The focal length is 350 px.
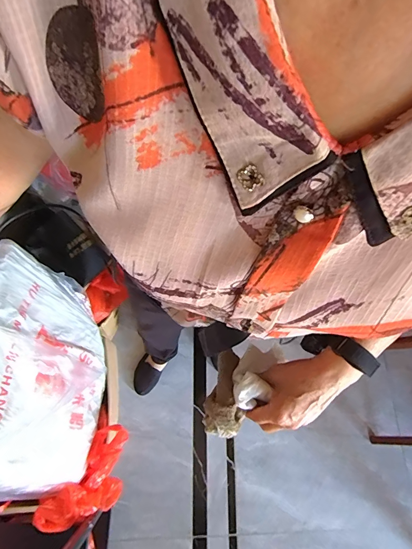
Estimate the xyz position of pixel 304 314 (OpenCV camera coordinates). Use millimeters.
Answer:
(67, 27, 238)

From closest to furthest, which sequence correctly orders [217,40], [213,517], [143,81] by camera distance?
[217,40], [143,81], [213,517]

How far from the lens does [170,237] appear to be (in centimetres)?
21.3

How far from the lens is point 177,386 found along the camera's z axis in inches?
51.60

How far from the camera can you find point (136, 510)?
1129 millimetres

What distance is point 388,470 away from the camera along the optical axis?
51.52 inches

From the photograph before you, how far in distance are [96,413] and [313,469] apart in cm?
84.6

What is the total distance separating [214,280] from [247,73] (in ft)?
0.40

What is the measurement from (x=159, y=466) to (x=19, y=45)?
1.29 meters

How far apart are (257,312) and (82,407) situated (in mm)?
736

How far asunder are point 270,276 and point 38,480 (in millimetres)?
730

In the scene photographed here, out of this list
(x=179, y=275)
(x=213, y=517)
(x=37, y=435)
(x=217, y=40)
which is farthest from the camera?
(x=213, y=517)

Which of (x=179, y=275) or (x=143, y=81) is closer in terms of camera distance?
(x=143, y=81)

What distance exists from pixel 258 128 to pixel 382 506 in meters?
1.53

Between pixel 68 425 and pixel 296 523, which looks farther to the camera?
pixel 296 523

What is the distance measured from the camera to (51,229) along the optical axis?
0.97 m

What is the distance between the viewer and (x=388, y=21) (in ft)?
0.39

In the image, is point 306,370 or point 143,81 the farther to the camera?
point 306,370

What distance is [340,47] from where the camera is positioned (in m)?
0.13

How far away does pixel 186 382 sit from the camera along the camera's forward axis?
4.314 feet

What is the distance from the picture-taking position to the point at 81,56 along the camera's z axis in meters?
0.17

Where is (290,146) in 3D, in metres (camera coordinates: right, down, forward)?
(0.037, -0.056, 0.151)

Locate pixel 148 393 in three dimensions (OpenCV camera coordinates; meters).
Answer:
(-0.213, 0.443, 1.299)
